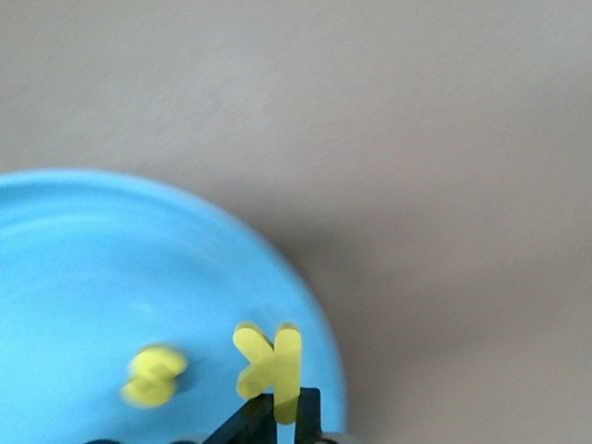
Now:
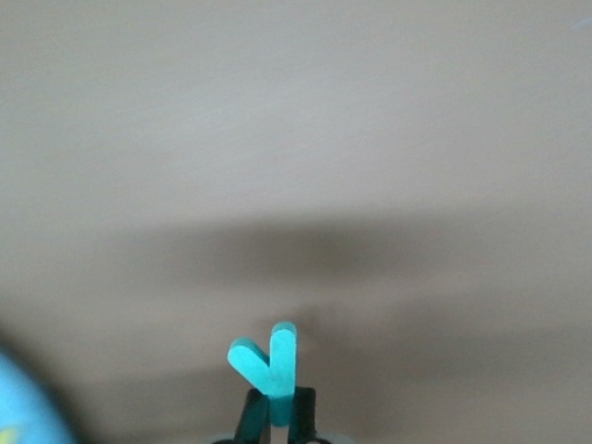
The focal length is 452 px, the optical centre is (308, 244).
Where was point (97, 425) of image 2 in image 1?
[323, 290]
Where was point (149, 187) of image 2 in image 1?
[347, 10]
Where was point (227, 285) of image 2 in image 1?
[436, 108]
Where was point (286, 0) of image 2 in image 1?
out of view
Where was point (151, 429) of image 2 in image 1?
[379, 281]
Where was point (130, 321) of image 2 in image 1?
[345, 164]
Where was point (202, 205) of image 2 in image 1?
[403, 23]
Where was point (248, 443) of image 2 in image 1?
on the gripper
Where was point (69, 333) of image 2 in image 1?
[282, 189]
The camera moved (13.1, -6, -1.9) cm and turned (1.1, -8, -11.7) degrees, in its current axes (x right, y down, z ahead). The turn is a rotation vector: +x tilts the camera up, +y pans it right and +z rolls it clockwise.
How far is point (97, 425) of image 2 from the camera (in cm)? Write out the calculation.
Same point in image 1: (323, 290)
Lens distortion: small
Without the rotation = (323, 290) rotated by (-1.1, 8, 11.7) degrees = (376, 308)
Shift in x = 376 - 97 = 279 px
Pixels from centre = 376 - 308 = 68 px
Depth = (focal length · move right - pixels from centre · move ahead) / shift = (452 · 13.1 - 68 · (-1.9)) / 279 = (5921.2 - (-129.2)) / 279 = 6050.4 / 279 = 21.7 cm
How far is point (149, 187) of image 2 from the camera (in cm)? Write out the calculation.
Same point in image 1: (347, 10)
Lens distortion: small
Without the rotation = (347, 10) rotated by (-1.1, 8, 11.7) degrees = (458, 34)
Shift in x = 458 - 149 = 309 px
Pixels from centre = 458 - 308 = 150 px
Depth = (focal length · move right - pixels from centre · move ahead) / shift = (452 · 13.1 - 150 · (-1.9)) / 309 = (5921.2 - (-285)) / 309 = 6206.2 / 309 = 20.1 cm
